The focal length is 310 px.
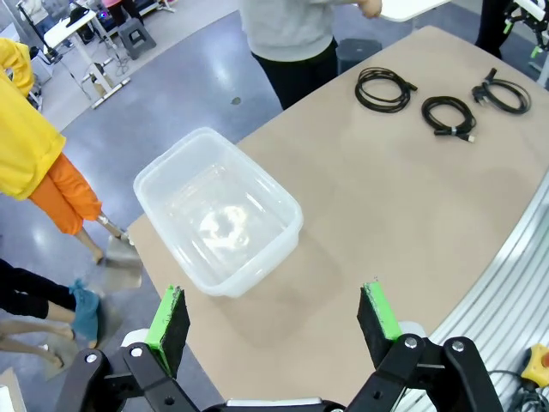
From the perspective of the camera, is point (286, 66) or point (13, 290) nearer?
point (286, 66)

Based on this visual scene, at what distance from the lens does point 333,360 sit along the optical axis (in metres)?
0.47

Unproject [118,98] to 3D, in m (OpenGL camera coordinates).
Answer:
(-1.593, 1.170, -2.779)

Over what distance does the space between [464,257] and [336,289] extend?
25.2cm

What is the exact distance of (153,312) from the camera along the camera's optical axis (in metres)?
1.57

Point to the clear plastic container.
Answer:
(257, 172)

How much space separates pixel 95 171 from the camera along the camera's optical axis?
7.508 feet

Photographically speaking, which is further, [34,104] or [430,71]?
[34,104]

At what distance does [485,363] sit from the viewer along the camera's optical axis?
1.668ft

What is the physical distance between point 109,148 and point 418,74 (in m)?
2.46

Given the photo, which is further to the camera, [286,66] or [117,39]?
[117,39]

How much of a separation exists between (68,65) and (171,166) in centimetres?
502.9

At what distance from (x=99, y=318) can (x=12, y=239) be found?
153.3cm

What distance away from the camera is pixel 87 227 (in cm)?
198.7

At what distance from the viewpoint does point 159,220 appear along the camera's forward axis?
56.7cm

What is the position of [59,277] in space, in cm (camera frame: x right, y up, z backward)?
(-152.4, -46.5, -181.4)

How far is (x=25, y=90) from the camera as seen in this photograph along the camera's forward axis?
1022 millimetres

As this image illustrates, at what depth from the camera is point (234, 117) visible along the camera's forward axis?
2166mm
